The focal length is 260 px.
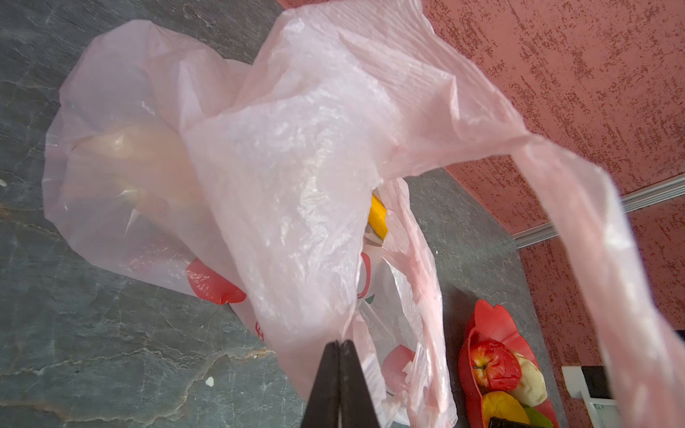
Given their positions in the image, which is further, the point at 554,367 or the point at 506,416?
the point at 554,367

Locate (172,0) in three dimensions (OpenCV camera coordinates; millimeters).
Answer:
(-215, -252, 324)

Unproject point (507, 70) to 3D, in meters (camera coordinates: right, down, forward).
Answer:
(0.339, -0.276, 0.542)

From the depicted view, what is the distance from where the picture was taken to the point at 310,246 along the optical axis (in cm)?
9.6

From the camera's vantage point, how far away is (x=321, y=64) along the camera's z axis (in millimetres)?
99

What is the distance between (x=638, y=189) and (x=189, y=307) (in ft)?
3.47

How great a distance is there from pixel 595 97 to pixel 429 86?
699 millimetres

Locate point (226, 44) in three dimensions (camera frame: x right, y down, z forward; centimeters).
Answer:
(-16.0, -21.9, 35.7)

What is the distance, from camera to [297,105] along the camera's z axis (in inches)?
3.68

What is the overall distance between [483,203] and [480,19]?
500 millimetres

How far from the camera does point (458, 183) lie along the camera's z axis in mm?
752

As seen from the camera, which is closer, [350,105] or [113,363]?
[350,105]

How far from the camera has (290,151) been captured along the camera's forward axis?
0.306 ft

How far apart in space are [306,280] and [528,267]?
100.6 centimetres

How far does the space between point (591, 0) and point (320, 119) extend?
2.057 feet

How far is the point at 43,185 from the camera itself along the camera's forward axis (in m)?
0.18

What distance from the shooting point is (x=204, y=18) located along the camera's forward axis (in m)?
0.35

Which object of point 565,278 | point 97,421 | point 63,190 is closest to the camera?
point 97,421

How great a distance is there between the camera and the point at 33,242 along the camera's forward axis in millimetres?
171

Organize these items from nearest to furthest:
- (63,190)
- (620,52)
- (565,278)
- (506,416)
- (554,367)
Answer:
(63,190), (506,416), (620,52), (554,367), (565,278)

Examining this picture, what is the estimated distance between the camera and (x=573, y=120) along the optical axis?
59.9 centimetres

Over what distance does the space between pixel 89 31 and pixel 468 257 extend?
0.68 metres
